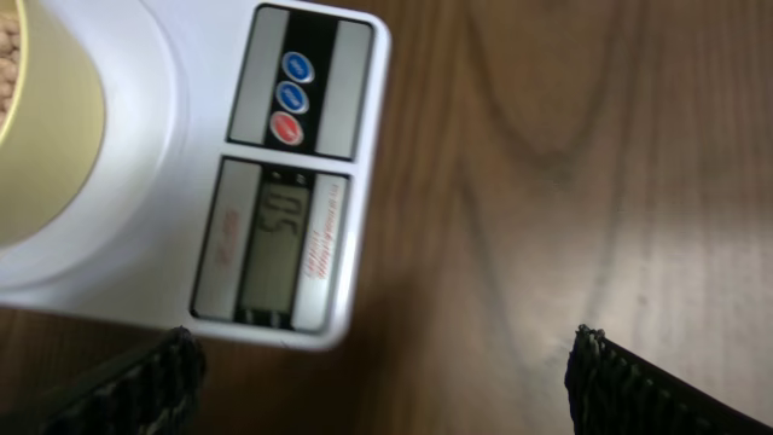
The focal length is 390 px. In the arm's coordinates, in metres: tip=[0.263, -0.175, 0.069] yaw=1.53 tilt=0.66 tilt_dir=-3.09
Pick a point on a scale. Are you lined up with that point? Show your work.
Scale: at (202, 239)
Going straight down, the gripper lands at: (398, 330)
Error right in the image ≈ -0.080 m
Error up in the image ≈ 0.037 m
Image right, in the arm's axes = (cos(yaw), sin(yaw)) = (cos(1.53), sin(1.53)) = (0.041, 0.999)
Image up, in the arm's axes = (-sin(yaw), cos(yaw)) = (-0.999, 0.041)
Move = error right × image right + error up × image up = -0.080 × (0.041, 0.999) + 0.037 × (-0.999, 0.041) = (-0.040, -0.078) m
Goal = tip + move = (0.263, -0.175) + (-0.040, -0.078) = (0.223, -0.253) m
Distance to move = √((-0.040)² + (-0.078)²) = 0.088 m
Lined up (within 0.02 m)? 0.088 ≥ 0.02, so no
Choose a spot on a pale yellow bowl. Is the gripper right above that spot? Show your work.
Pale yellow bowl: at (54, 121)
Going straight down, the gripper lands at: (398, 330)
Error right in the image ≈ -0.105 m
Error up in the image ≈ 0.067 m
Image right, in the arm's axes = (cos(yaw), sin(yaw)) = (cos(1.53), sin(1.53)) = (0.041, 0.999)
Image up, in the arm's axes = (-sin(yaw), cos(yaw)) = (-0.999, 0.041)
Move = error right × image right + error up × image up = -0.105 × (0.041, 0.999) + 0.067 × (-0.999, 0.041) = (-0.071, -0.102) m
Goal = tip + move = (0.263, -0.175) + (-0.071, -0.102) = (0.192, -0.277) m
Distance to move = √((-0.071)² + (-0.102)²) = 0.124 m
Lined up (within 0.02 m)? 0.124 ≥ 0.02, so no
